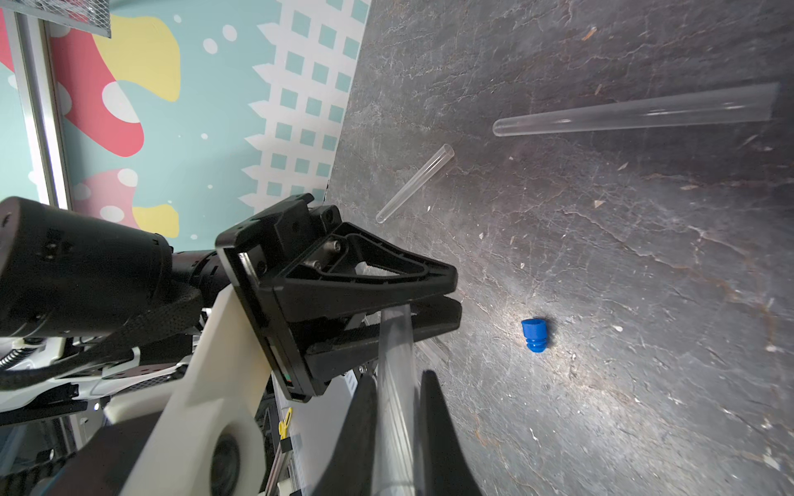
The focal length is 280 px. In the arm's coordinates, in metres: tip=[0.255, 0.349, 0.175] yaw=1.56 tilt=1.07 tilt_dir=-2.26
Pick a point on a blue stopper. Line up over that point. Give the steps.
Blue stopper: pixel (536, 335)
Where the gripper would land: (591, 339)
Error right in the image ≈ -0.031 m
Error up in the image ≈ 0.000 m
Image right, in the arm's axes = (cos(yaw), sin(yaw)) = (cos(1.56), sin(1.56)) = (0.011, 1.000)
Image up, in the arm's axes = (-sin(yaw), cos(yaw)) = (-1.000, 0.011)
Move = error right * image right + error up * image up = -0.031 * (0.011, 1.000) + 0.000 * (-1.000, 0.011) = (0.000, -0.031) m
New position = tip + move = (0.255, 0.349) + (0.000, -0.031) = (0.255, 0.318) m
Distance to move = sqrt(0.000^2 + (-0.031)^2) = 0.031 m
Lined up already (within 0.02 m)? 0.031 >= 0.02, so no
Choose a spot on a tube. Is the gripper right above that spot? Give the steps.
Tube: pixel (445, 153)
Where the gripper would land: (591, 339)
Error right in the image ≈ -0.122 m
Error up in the image ≈ 0.161 m
Image right, in the arm's axes = (cos(yaw), sin(yaw)) = (cos(1.56), sin(1.56)) = (0.011, 1.000)
Image up, in the arm's axes = (-sin(yaw), cos(yaw)) = (-1.000, 0.011)
Move = error right * image right + error up * image up = -0.122 * (0.011, 1.000) + 0.161 * (-1.000, 0.011) = (-0.162, -0.120) m
New position = tip + move = (0.255, 0.349) + (-0.162, -0.120) = (0.093, 0.229) m
Distance to move = sqrt((-0.162)^2 + (-0.120)^2) = 0.202 m
Lined up (within 0.02 m)? 0.202 >= 0.02, so no
